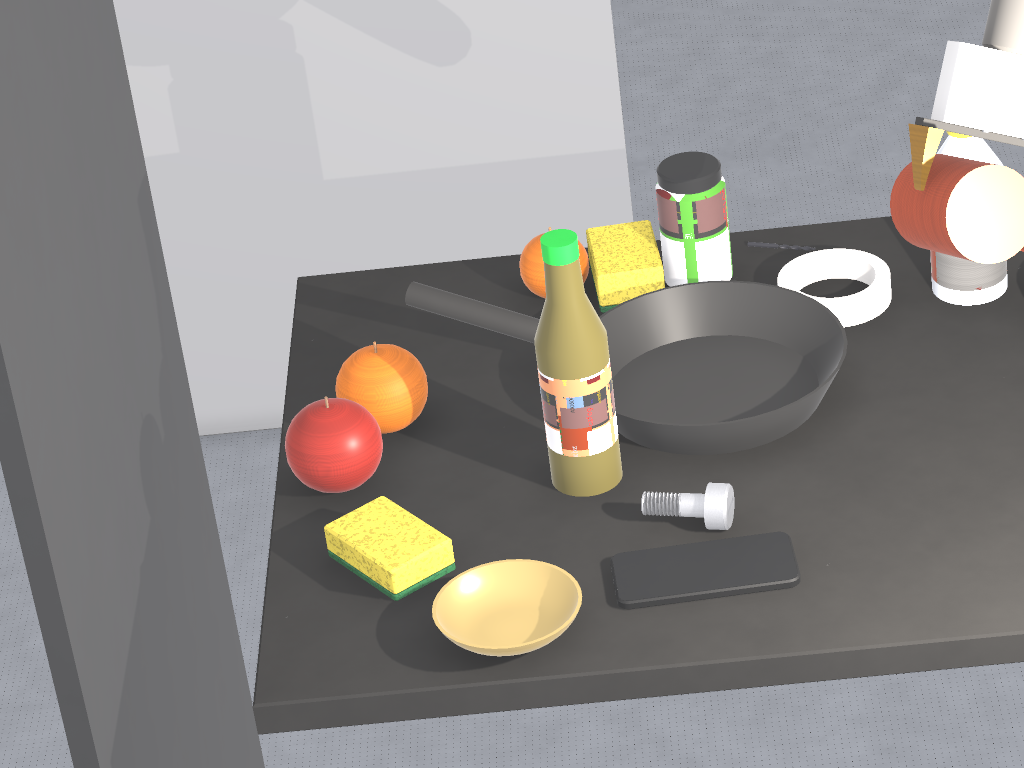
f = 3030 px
The bolt at (695, 505) has a depth from the camera of 2.46 m.
The distance of the bowl at (507, 606) from the bolt at (695, 505) is about 0.18 m.
The estimated depth of the spot at (982, 55) from the camera is 2.24 m.
The distance between the camera and the bowl at (507, 606) comes out to 2.41 m.
Measured point to point, the jar at (693, 219) and the sponge at (389, 548) are 0.49 m apart.
The range from the camera to the jar at (693, 219) is 2.75 m.
In the comparison between the spot at (278, 96) and the spot at (653, 295), the closer to the camera is the spot at (653, 295).
